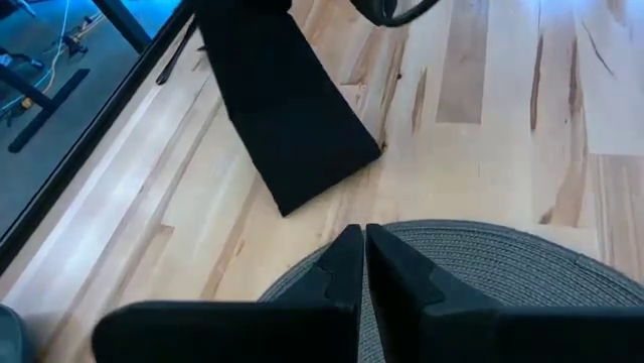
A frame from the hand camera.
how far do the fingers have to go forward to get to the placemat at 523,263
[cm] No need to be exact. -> 12 cm
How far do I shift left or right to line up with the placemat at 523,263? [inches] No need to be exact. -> Right: 6 in
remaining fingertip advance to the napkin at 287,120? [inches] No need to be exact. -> 12 in
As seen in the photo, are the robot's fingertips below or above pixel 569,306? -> Above
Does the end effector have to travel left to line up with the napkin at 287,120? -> Yes
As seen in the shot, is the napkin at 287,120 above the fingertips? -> Yes
